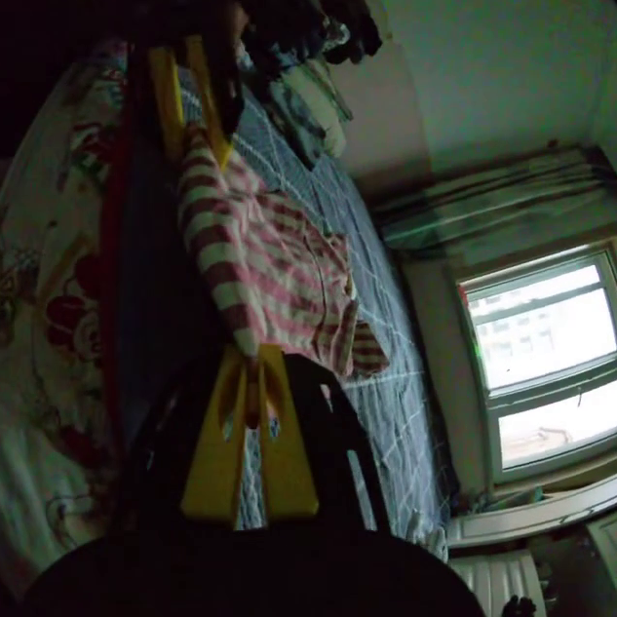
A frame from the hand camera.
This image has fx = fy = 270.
Input: At what distance from the camera does the surface at [413, 173] appear?
Output: 177.2 cm
Input: Quick one: depth of the surface at [66, 429]?
Output: 9.8 cm
Input: In the actual world, the surface at [417, 262] is how far from the surface at [66, 429]?
Output: 218.5 cm
Input: Estimate how far from the lens the surface at [88, 411] is.
Output: 11.1 cm
Input: What's the camera depth reading for the surface at [417, 262]?
Output: 201.7 cm
Input: how far past the surface at [414, 518] is the surface at [384, 129], depth-wise
Output: 76.8 cm
Input: Tell me the distance from the viewpoint to the surface at [422, 458].
Output: 105.2 cm
